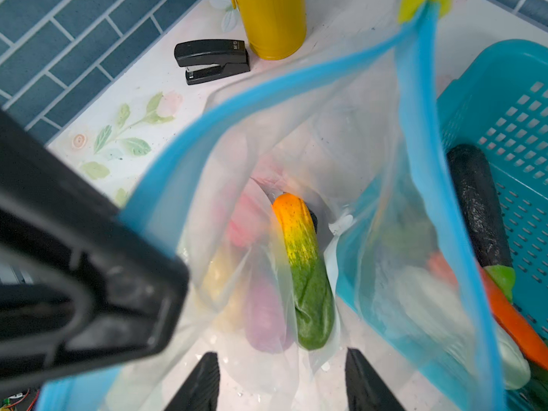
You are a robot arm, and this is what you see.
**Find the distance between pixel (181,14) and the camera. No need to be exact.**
Roughly 20 inches.

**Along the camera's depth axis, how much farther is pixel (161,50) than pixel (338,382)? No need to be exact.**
Roughly 7 inches.

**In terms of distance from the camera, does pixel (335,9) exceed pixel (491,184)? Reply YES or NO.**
YES

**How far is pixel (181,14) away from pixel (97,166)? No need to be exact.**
My estimate is 13 inches.

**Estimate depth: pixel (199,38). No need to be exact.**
Depth: 18 inches.

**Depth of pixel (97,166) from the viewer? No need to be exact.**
Somewhere near 16 inches.

